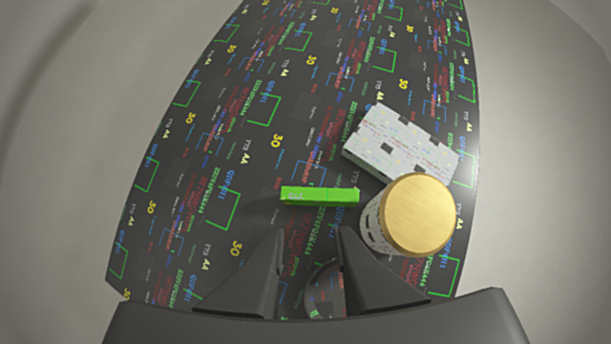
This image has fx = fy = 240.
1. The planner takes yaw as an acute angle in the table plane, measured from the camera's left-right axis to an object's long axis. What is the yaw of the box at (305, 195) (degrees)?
3
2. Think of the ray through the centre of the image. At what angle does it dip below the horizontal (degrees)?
73
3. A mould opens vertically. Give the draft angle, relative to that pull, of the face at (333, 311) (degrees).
90
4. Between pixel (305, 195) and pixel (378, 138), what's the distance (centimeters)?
11.9
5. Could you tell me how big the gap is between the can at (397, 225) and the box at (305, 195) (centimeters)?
1.1
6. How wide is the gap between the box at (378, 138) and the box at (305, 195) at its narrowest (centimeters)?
3.6
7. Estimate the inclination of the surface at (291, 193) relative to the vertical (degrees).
90
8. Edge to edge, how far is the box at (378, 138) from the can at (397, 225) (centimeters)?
0.6
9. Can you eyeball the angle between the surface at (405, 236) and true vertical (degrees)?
90
